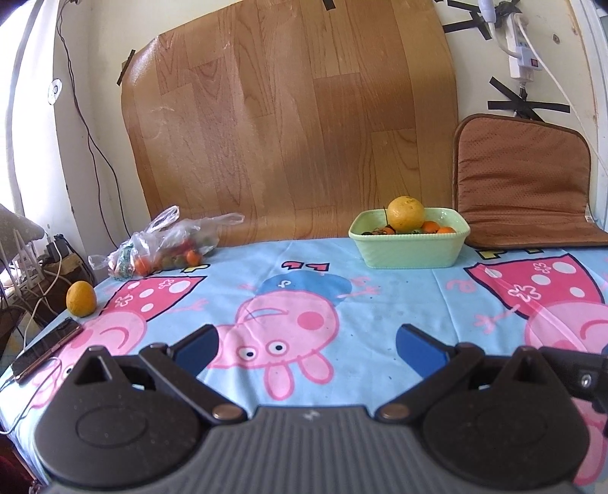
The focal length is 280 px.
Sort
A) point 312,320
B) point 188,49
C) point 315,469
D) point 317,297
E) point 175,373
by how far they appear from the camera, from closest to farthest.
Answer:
point 315,469 < point 175,373 < point 312,320 < point 317,297 < point 188,49

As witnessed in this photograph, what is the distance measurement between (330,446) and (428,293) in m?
0.300

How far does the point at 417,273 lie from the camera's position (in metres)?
0.365

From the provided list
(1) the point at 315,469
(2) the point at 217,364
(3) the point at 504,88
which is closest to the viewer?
(1) the point at 315,469

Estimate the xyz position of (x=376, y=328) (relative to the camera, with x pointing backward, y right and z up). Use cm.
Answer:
(-27.9, 6.7, -6.9)

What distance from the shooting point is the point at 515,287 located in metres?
0.281

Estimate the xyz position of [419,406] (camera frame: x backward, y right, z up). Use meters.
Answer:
(-0.060, 0.027, -0.036)

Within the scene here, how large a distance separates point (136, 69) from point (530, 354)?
2.797ft

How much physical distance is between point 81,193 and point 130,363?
0.796 meters

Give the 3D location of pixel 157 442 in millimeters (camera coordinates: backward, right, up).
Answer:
(-44, -32, -38)

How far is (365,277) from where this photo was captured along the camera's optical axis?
0.380m

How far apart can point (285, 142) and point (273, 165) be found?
0.056 metres

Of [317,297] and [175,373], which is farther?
[317,297]

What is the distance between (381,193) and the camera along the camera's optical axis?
55.7cm

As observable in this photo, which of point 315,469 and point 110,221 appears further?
point 110,221

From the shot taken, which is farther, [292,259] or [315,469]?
[292,259]

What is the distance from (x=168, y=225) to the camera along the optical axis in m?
0.546

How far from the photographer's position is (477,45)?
368 millimetres

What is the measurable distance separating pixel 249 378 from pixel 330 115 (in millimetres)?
466

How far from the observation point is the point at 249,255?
0.531 m

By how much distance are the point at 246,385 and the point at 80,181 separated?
29.61 inches

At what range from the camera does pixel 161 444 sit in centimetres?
4.4

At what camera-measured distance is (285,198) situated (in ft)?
1.966
